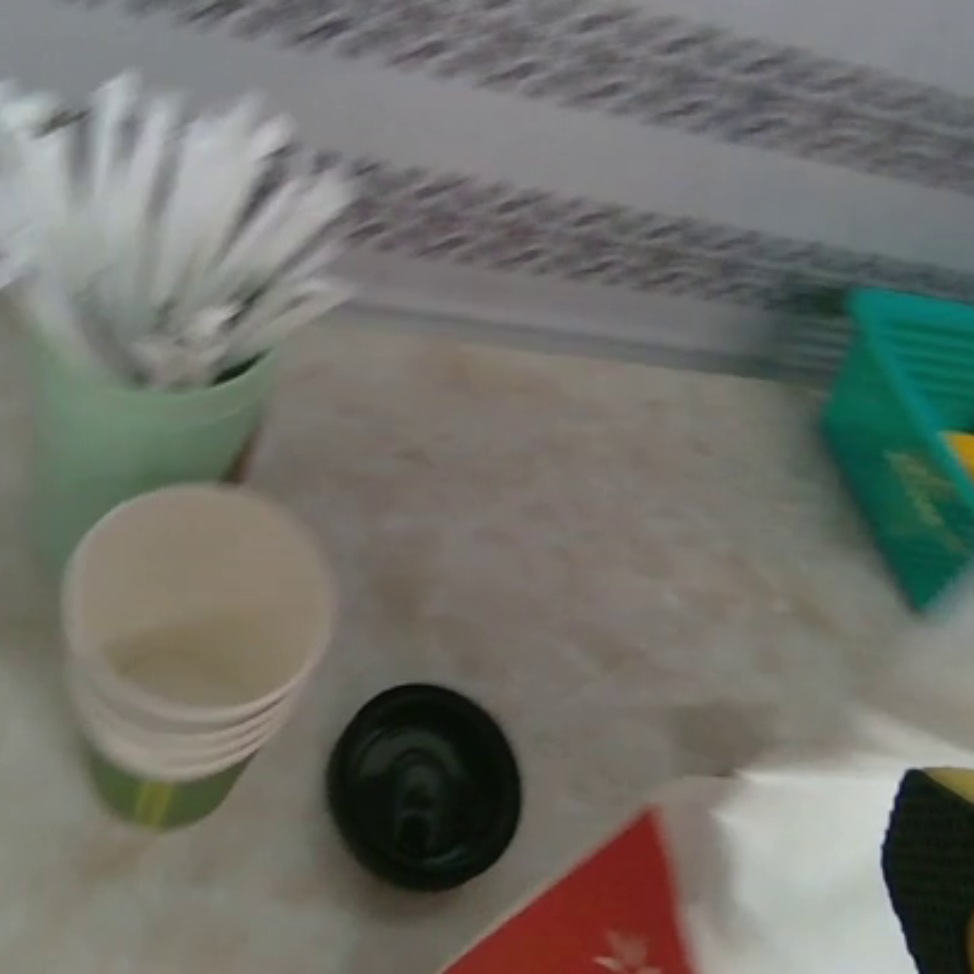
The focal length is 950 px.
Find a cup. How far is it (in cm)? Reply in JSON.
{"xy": [200, 597], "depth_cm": 37.7}
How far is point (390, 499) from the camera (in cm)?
57.2
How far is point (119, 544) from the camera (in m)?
0.331
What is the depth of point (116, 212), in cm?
40.1
